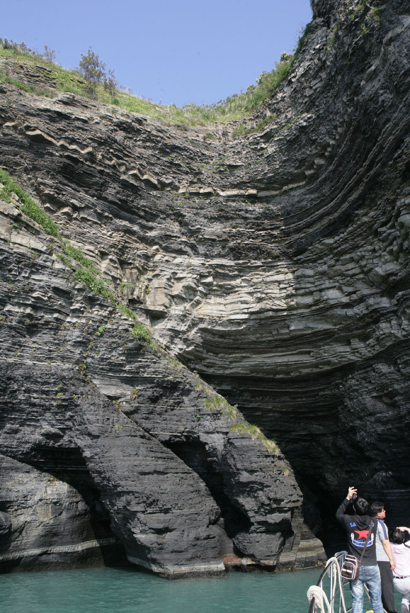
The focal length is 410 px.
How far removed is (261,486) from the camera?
12102 millimetres

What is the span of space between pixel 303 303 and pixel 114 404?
7149 mm

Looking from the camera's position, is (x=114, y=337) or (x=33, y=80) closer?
(x=114, y=337)

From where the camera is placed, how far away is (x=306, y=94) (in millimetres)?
15039

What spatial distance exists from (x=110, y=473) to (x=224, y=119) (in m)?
16.1

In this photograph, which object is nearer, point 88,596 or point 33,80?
point 88,596

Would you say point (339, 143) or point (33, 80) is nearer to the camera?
point (339, 143)

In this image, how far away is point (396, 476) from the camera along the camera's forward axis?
561 inches

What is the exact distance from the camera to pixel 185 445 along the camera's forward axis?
42.4ft

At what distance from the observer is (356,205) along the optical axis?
42.4ft

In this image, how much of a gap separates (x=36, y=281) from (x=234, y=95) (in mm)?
15587

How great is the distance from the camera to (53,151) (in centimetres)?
1461

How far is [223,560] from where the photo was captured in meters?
12.0

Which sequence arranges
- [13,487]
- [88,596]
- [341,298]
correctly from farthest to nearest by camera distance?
[341,298]
[13,487]
[88,596]

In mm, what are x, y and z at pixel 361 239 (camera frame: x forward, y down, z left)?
(13195, -2139, -4979)

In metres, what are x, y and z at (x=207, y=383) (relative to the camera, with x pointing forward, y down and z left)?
(15.93, 2.94, -0.11)

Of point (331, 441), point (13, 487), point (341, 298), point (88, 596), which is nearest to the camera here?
point (88, 596)

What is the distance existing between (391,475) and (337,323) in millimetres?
5620

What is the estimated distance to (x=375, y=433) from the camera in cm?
1417

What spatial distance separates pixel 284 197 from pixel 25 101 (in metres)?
10.0

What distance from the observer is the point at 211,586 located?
10336 millimetres

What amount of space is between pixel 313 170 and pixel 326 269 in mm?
3693

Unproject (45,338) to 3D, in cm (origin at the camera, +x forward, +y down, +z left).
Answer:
(1165, 90, 448)
